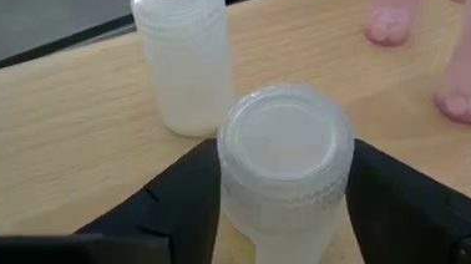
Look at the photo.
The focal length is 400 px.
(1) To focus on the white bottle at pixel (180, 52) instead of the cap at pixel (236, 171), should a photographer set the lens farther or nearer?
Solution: Farther.
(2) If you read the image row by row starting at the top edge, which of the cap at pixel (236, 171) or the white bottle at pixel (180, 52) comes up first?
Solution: The white bottle.
